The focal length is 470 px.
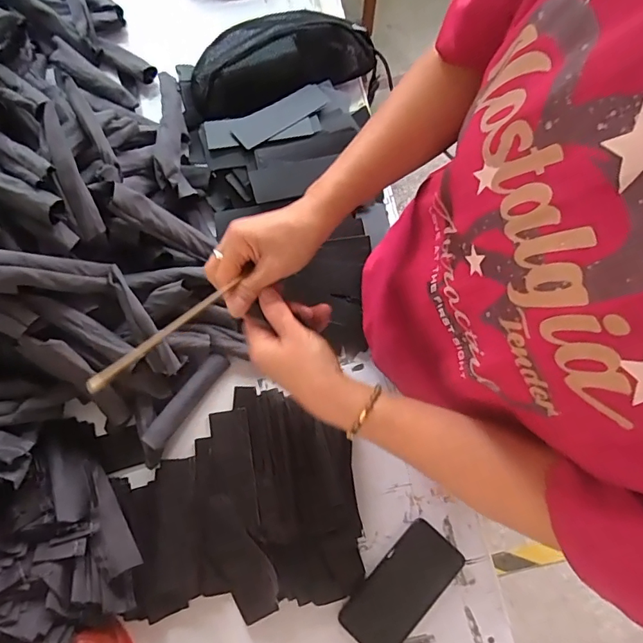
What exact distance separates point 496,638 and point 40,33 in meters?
1.079

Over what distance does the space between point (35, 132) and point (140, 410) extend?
1.209 ft

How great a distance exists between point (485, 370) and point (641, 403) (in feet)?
0.358

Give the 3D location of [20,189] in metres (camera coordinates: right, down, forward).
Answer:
(-0.324, -0.141, 0.478)

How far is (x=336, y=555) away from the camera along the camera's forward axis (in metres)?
0.579

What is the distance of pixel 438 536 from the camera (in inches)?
23.97

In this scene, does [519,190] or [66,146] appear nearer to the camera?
[519,190]

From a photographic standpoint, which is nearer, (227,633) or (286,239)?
(286,239)

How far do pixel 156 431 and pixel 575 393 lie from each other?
47.2 cm

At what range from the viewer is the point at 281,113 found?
2.238ft

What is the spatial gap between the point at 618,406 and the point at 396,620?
1.565 feet

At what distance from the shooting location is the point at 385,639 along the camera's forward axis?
58.1cm

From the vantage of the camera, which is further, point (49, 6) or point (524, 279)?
point (49, 6)

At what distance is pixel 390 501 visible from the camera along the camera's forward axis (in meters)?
0.632

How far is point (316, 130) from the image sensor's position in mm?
687

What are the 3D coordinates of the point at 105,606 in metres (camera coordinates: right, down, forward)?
(-0.240, 0.316, 0.492)

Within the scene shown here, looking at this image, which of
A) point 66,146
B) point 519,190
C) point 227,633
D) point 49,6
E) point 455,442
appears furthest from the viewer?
point 49,6

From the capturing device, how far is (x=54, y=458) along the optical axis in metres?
0.553

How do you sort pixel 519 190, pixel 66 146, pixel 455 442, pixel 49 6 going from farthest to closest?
pixel 49 6 > pixel 66 146 > pixel 455 442 > pixel 519 190

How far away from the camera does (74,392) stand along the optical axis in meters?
0.569

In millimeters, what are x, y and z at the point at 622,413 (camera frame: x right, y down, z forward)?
(150, 47, 249)

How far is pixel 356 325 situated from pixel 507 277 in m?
0.384

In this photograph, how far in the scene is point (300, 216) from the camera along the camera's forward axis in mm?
426
